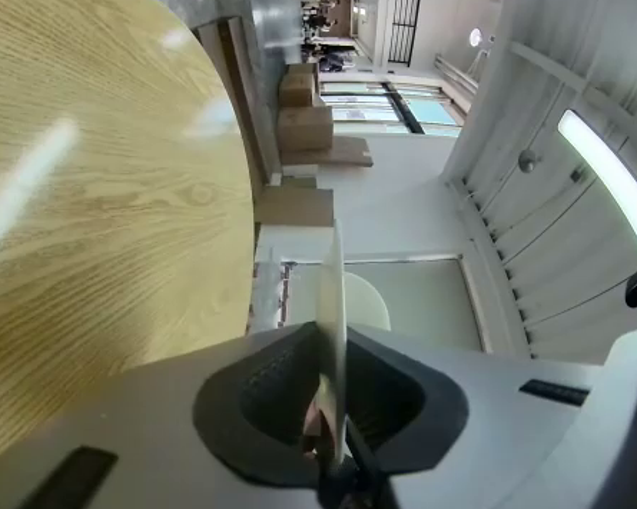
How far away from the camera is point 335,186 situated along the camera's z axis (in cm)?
274.0

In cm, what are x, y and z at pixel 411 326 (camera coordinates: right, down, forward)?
(94.0, 76.3, 211.2)

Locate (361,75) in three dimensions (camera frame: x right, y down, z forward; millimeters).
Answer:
(1205, -5014, 4754)

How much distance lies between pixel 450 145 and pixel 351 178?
205.1 cm

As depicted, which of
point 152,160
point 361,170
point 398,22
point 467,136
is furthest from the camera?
point 398,22

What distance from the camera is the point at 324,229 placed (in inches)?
97.60

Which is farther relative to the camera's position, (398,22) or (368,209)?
(398,22)

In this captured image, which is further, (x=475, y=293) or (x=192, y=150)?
(x=475, y=293)

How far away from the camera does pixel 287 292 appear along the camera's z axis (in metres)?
2.294

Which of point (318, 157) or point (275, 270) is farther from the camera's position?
point (318, 157)

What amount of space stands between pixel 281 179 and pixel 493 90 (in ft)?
9.011

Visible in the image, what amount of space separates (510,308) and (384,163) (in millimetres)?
2450

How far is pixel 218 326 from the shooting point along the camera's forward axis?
35.6 centimetres

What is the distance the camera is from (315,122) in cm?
227.9

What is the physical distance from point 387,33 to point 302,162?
5.962 m

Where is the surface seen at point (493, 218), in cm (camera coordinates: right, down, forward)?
(206.4, -36.5, 211.1)

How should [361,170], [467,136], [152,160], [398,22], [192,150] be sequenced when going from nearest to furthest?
[152,160] → [192,150] → [467,136] → [361,170] → [398,22]

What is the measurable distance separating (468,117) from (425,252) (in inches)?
67.03

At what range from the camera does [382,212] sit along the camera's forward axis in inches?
100.45

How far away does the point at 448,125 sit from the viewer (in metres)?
3.946

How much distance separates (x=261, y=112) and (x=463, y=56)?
726.2 cm

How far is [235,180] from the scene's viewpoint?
0.396m

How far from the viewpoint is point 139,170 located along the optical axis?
168 millimetres
